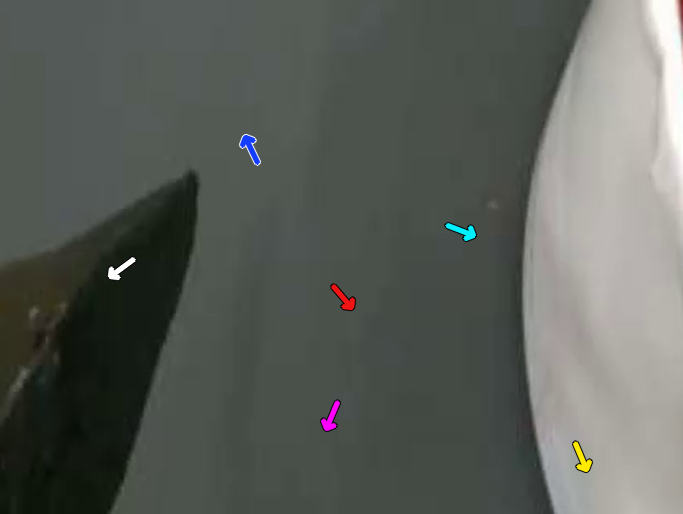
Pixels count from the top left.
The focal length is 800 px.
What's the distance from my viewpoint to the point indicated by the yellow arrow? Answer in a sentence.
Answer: I'd say 15.2 cm.
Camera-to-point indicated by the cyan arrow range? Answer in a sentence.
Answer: The camera is 20.4 cm from the point indicated by the cyan arrow.
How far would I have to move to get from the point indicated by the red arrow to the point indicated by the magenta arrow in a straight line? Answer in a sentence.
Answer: I'd say 2.3 cm.
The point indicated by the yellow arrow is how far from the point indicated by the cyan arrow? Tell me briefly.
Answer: Just about 6.5 cm.
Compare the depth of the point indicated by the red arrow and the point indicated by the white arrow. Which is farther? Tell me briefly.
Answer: The point indicated by the red arrow, by depth.
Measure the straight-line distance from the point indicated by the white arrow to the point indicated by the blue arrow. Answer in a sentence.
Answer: My estimate is 9.6 cm.
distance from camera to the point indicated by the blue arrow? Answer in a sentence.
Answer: I'd say 19.9 cm.
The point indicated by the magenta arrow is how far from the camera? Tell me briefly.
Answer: Estimated at 18.4 cm.
